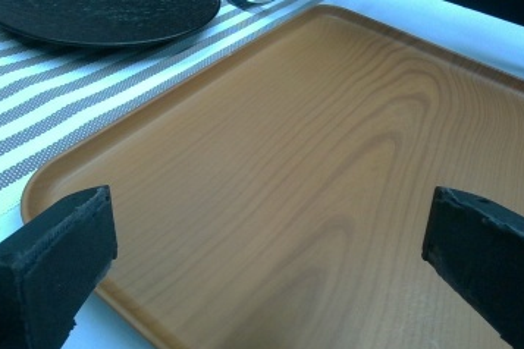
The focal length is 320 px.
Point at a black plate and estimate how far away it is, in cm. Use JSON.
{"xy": [72, 22], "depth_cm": 26.9}
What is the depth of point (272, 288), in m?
0.148
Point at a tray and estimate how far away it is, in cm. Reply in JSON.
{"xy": [273, 170], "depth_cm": 19.6}
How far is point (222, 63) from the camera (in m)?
0.255
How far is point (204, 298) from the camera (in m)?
0.141
